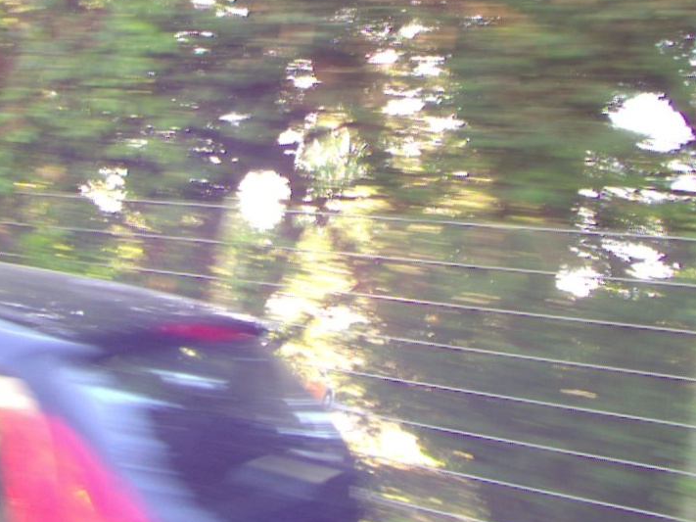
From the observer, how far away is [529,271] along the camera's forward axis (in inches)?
239

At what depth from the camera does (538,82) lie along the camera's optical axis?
16.2 feet

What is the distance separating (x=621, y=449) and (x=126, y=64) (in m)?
3.36

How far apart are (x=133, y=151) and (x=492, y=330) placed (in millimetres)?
2341

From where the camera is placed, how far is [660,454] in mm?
5334

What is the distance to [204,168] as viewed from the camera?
570 cm

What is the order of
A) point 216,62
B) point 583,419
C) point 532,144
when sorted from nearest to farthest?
point 532,144, point 583,419, point 216,62

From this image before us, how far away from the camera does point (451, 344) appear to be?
5643mm

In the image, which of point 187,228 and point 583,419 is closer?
point 583,419

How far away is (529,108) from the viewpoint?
4.94 meters

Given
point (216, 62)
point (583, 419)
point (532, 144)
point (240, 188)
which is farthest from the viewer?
point (240, 188)

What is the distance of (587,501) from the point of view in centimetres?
552

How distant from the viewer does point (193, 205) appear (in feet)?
18.5

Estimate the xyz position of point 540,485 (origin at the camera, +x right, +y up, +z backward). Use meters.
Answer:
(1.02, -1.18, -5.46)

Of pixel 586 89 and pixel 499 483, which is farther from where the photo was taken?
pixel 499 483

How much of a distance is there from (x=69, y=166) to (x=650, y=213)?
3.48 meters

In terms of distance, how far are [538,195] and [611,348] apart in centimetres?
83

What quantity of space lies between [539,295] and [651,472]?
3.67 feet

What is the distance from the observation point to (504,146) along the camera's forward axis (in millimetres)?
4979

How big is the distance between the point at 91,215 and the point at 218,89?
114 centimetres

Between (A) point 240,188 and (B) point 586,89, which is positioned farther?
(A) point 240,188

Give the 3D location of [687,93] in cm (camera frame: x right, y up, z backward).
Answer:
(159, 76, -501)

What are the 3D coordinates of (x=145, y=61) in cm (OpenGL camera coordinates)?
(-121, 115, -567)
